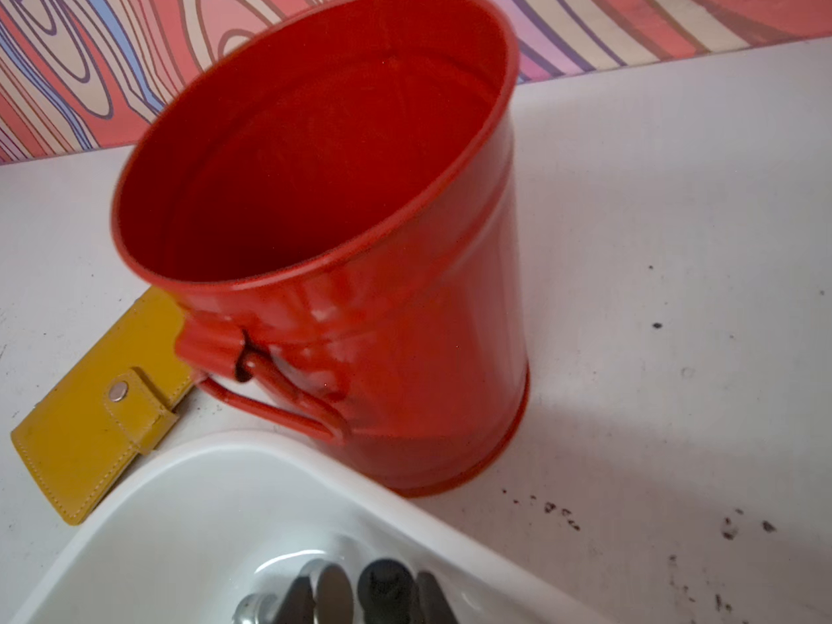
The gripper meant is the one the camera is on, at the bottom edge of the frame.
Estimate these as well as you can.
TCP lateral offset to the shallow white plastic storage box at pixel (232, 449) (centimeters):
left by 3.7
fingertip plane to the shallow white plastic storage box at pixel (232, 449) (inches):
1.4
